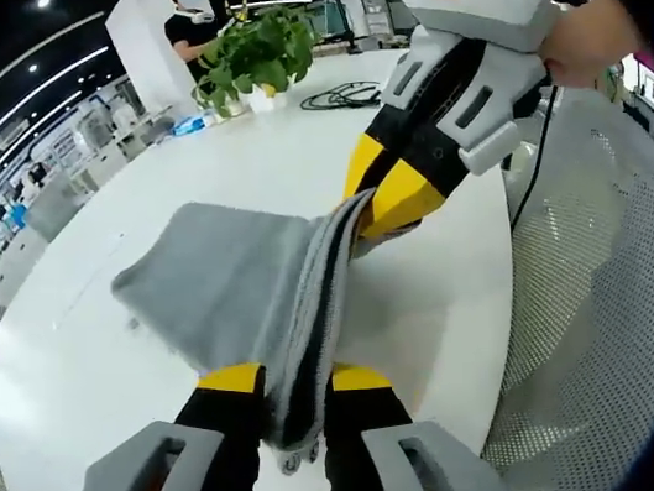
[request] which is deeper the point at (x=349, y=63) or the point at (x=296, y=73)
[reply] The point at (x=349, y=63).
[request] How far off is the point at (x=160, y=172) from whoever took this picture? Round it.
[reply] 57 centimeters.
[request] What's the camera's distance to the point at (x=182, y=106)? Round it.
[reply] 236 centimeters.
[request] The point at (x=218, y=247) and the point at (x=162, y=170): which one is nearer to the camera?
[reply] The point at (x=218, y=247).
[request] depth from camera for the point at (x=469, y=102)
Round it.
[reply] 10 centimeters.
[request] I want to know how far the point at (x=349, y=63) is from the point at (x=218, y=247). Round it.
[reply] 118 centimeters.
